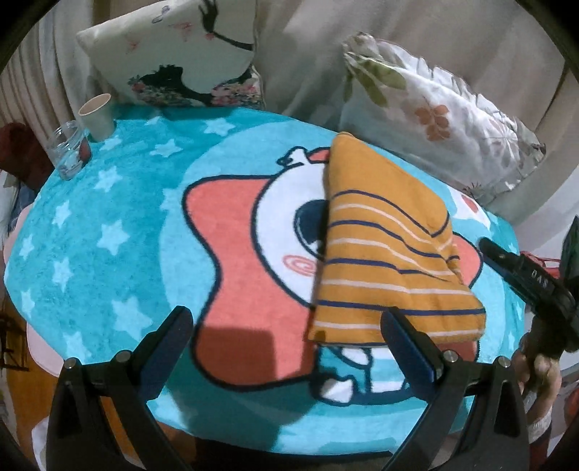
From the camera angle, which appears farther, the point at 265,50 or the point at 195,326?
the point at 265,50

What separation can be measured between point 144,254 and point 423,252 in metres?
0.346

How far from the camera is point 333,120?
41.3 centimetres

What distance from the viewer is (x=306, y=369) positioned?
21.4cm

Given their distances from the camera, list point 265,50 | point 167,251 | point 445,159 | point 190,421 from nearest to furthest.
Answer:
point 190,421 < point 167,251 < point 265,50 < point 445,159

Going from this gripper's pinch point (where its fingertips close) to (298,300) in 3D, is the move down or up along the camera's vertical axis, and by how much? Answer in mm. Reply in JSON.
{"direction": "down", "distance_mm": 32}

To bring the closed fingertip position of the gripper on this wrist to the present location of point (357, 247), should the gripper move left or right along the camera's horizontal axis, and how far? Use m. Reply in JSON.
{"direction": "right", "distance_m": 0.071}

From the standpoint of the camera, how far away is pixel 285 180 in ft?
1.038

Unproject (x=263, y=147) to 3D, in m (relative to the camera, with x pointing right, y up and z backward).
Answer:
(-0.038, 0.155, -0.343)

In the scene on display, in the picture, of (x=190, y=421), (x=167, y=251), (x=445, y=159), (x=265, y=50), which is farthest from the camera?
(x=445, y=159)

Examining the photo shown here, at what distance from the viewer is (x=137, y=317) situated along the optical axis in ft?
0.674

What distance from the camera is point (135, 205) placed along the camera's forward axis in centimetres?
26.3

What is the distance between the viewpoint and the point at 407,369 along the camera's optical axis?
2.98 inches

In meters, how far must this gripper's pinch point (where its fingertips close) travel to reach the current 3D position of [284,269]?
0.130

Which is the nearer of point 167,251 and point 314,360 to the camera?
point 314,360

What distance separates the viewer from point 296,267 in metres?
0.264

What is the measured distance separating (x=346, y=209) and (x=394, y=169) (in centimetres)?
12.8

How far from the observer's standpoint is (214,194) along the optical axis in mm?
290

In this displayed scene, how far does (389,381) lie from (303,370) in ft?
0.376

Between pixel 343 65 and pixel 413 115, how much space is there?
0.154 metres

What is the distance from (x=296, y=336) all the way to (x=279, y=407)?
85mm

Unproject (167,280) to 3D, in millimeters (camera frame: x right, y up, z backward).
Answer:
(-140, -45, -232)

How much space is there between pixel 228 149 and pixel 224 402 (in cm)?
35.2

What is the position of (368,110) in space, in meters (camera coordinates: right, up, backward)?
(0.148, 0.236, -0.331)

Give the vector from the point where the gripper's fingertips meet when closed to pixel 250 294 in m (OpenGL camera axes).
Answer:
(-0.041, -0.024, -0.111)

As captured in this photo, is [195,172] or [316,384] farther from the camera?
[195,172]

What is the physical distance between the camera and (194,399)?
179 millimetres
